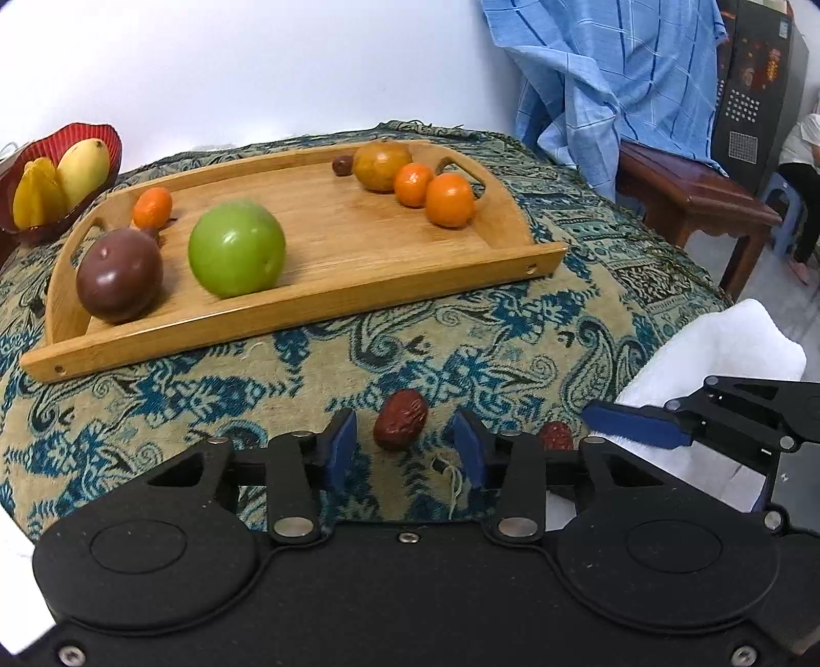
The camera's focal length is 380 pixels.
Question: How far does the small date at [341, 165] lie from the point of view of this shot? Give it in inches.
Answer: 14.0 inches

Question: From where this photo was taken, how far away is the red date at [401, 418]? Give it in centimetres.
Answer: 17.0 centimetres

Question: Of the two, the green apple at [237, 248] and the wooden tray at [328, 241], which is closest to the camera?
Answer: The green apple

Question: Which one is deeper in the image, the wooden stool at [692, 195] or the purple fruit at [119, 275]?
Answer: The wooden stool

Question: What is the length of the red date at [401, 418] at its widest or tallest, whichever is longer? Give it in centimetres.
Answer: 3.1 centimetres

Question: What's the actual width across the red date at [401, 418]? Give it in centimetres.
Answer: 2.2 centimetres

